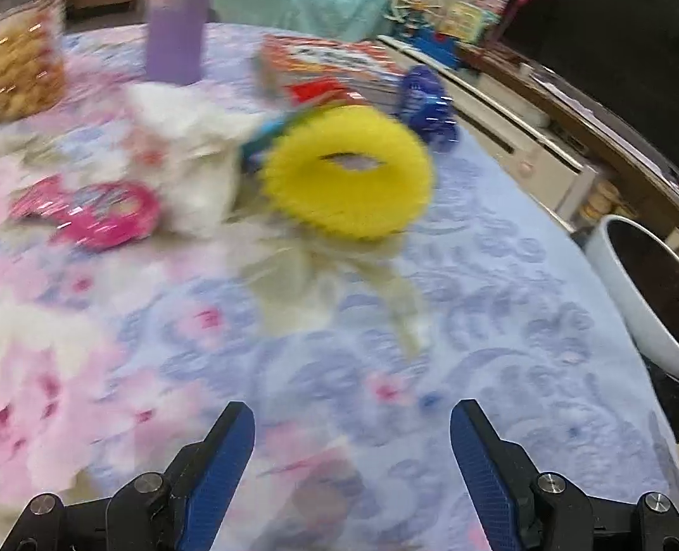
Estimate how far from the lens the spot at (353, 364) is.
164 mm.
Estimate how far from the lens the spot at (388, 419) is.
150 mm.
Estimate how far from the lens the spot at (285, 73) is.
317 mm.
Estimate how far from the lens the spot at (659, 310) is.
336 mm.
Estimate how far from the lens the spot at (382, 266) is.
208 mm.
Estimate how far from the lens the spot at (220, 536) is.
104 mm.
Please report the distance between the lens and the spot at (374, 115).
185 mm.
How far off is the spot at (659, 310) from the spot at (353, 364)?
400 mm.
